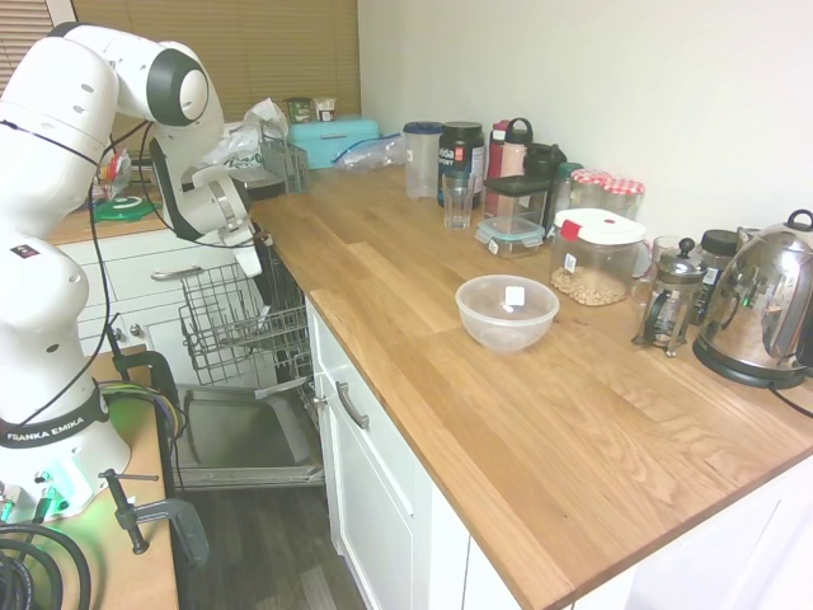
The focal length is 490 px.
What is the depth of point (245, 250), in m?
1.127
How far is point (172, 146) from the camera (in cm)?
87.4
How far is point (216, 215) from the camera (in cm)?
105.0
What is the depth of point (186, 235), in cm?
104.5
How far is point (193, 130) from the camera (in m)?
0.858
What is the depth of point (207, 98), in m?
0.874
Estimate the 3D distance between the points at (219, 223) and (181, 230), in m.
0.078
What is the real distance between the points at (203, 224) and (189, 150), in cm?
19.3
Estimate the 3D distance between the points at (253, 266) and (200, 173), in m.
0.235
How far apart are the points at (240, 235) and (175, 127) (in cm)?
31.8
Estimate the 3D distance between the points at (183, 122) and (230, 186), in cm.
21.8
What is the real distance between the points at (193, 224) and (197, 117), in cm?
25.7
